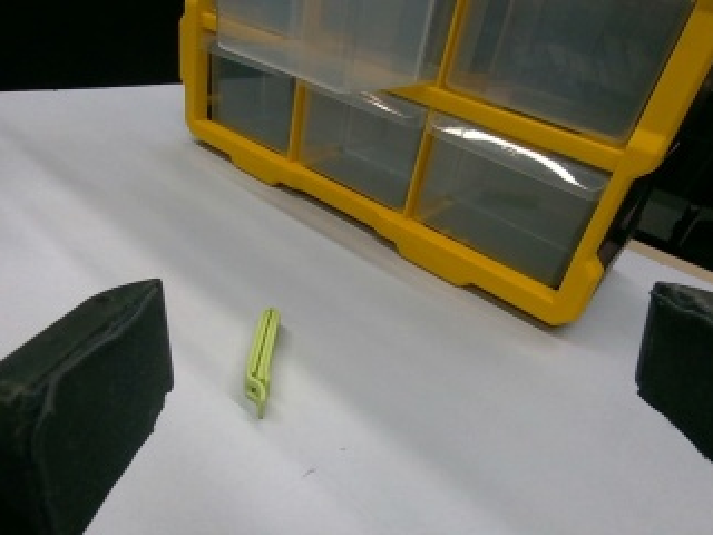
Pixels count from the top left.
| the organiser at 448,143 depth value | 324 mm. |
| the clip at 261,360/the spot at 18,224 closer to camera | The clip at 261,360. |
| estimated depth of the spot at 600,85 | 257 mm. |
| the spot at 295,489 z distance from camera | 193 mm. |
